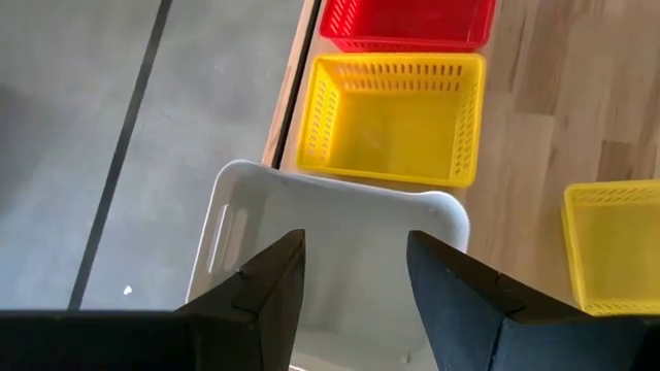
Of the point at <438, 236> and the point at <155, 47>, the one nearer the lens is the point at <438, 236>.
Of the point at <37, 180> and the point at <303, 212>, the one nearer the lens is the point at <303, 212>.
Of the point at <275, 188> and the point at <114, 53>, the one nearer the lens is the point at <275, 188>.
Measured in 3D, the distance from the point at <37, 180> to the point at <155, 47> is 3.1 feet.
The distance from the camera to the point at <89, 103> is 5.7 feet.
